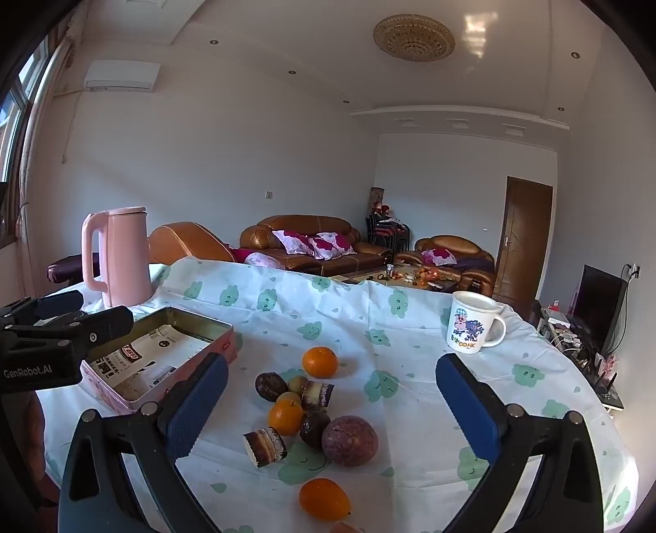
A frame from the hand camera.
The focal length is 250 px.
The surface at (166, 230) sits 1.39 m from the camera.
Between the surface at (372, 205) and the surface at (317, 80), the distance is 2.63 m.
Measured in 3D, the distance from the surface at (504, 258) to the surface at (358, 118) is 3.57 m.
